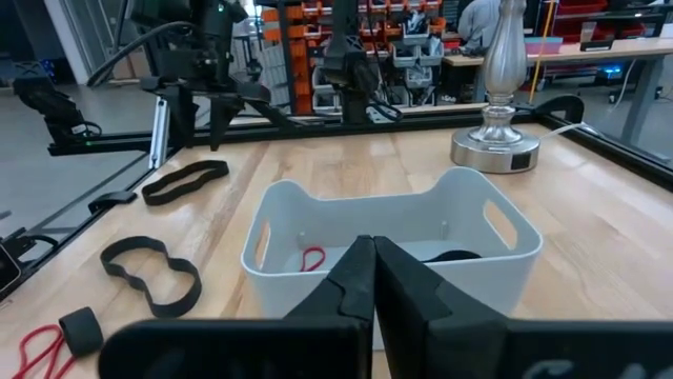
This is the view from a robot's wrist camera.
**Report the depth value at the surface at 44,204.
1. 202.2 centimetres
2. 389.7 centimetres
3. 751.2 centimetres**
1.

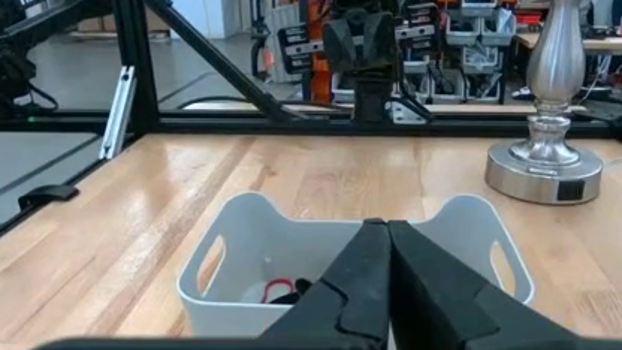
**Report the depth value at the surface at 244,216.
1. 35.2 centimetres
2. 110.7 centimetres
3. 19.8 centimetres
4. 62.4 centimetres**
1.

